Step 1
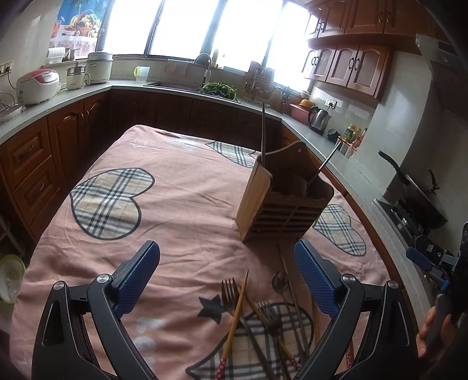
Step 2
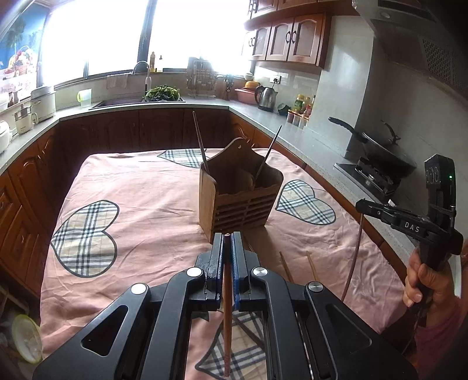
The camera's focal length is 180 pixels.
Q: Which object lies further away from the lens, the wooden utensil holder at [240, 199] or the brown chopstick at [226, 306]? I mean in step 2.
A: The wooden utensil holder.
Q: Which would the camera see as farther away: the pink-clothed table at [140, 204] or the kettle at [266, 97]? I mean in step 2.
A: The kettle.
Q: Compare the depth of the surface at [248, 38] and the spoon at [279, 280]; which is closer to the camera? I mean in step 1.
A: The spoon at [279, 280].
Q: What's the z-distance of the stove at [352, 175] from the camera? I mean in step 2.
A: Approx. 60.1 centimeters.
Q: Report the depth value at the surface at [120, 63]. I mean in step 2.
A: Approx. 134.2 centimeters.
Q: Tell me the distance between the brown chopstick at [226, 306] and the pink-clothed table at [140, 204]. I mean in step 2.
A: Approx. 36.1 centimeters.
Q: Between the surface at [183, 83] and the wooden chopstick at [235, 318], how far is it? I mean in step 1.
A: Approx. 191.6 centimeters.
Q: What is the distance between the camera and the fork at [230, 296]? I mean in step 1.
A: Approx. 22.9 centimeters.
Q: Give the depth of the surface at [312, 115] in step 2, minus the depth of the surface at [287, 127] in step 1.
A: -24.0 centimeters.
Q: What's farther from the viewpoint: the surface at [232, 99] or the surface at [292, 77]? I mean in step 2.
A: The surface at [232, 99].
